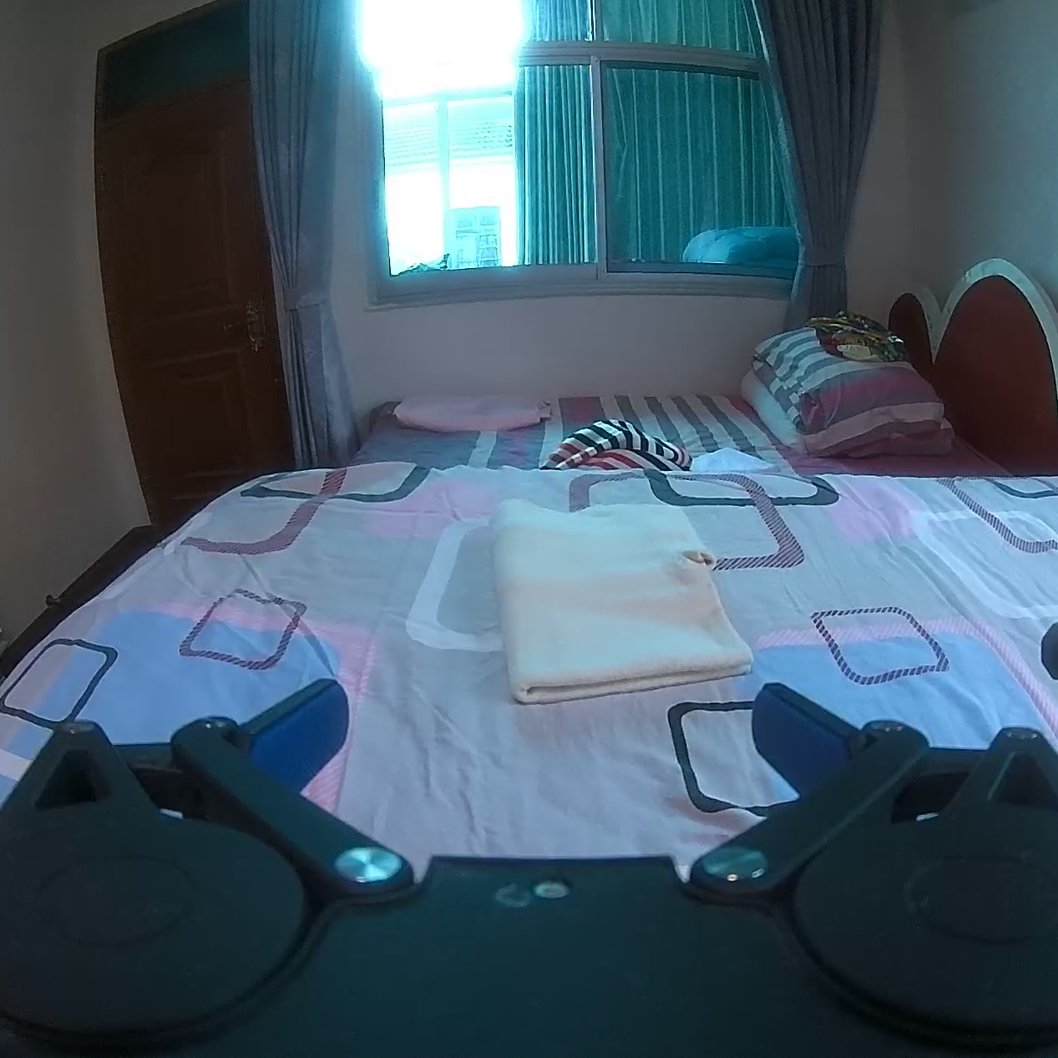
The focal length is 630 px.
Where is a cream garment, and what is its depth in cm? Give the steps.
Pixel: (611, 608)
Opposite edges: (498, 605), (711, 577)
Size in pixels = √((711 − 498)² + (605 − 577)²) = 215 px
True size ≈ 18.4 cm
Depth = focal length × true size / size in pixels = 630 × 18.4 / 215 = 53.9 cm
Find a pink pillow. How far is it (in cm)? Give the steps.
Pixel: (473, 413)
Opposite edges: (392, 414), (549, 414)
Size in pixels = 549 − 392 = 157 px
True size ≈ 52.1 cm
Depth = focal length × true size / size in pixels = 630 × 52.1 / 157 = 209.1 cm
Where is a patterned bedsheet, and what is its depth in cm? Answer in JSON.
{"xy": [945, 558], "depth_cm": 61.4}
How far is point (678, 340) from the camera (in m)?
2.203
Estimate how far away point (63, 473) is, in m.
1.922
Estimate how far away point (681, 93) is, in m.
1.916
